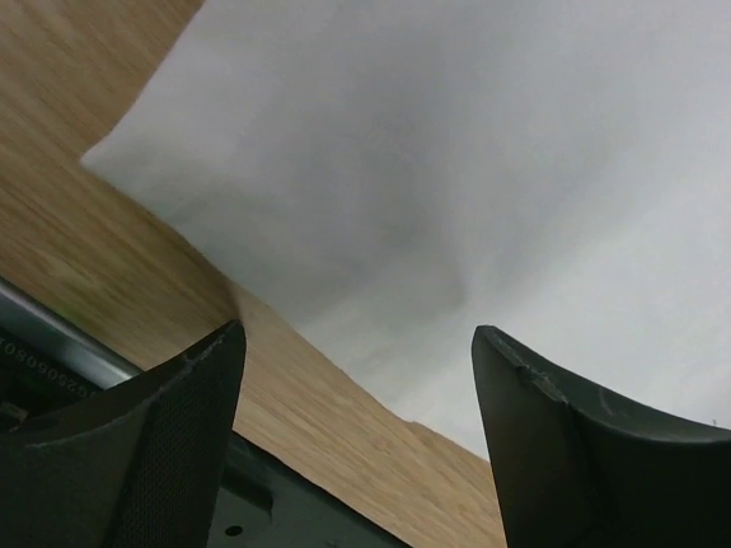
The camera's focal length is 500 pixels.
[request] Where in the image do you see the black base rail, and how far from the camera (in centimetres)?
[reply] x=282, y=516, 19.9 cm
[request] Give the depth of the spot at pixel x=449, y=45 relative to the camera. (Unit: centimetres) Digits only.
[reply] 12.3
